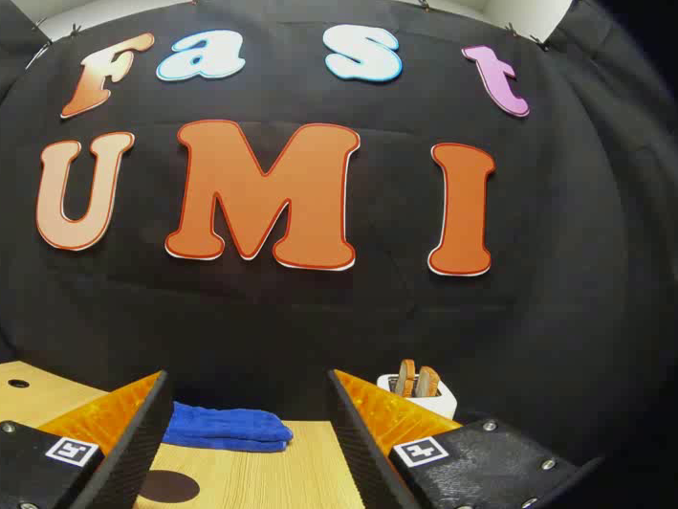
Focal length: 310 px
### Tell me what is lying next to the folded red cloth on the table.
The folded cloth on the table is blue, not red.

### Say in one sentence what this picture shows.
A gripper's two fingers are held over a wooden table with a blue cloth and a white toaster-like item, in front of a black backdrop decorated with letters.

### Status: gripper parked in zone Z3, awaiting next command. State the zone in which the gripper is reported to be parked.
Zone Z3

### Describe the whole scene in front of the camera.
A two-fingered gripper with orange pads and black-and-white markers reaches over a light wooden table. On the table are a folded blue cloth and a small white toaster-like item holding two brown slices. Behind them hangs a black backdrop with large colorful letters spelling "Fast UMI".

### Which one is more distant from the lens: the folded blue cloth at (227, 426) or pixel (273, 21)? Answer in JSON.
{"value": "pixel (273, 21)"}

